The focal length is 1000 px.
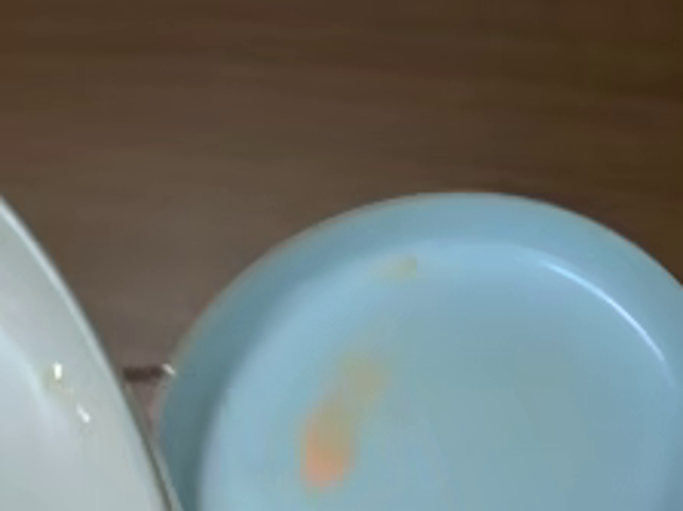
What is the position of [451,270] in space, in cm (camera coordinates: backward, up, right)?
(-35.9, -0.6, 3.7)

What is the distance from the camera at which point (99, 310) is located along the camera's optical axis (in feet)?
1.389

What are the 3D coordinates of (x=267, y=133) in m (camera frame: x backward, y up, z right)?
(-0.432, 0.052, -0.033)

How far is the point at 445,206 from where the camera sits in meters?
0.367

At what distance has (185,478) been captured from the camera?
34.7 centimetres

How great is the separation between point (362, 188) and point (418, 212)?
4.1 cm

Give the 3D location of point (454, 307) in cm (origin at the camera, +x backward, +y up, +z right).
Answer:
(-35.3, -1.9, 3.8)

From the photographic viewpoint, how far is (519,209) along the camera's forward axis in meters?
0.356

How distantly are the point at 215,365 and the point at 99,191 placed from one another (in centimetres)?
13.3

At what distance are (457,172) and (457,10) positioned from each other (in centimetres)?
7.6

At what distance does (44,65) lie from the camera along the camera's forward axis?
1.647 feet

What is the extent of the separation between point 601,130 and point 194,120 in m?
0.175

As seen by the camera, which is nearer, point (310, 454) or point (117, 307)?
point (310, 454)

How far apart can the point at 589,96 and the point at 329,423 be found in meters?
0.155

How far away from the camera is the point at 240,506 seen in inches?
13.40

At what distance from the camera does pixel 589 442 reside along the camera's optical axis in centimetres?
31.6

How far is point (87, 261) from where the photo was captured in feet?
1.434

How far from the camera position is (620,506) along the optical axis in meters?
0.301

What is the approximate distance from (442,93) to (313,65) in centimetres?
6.2
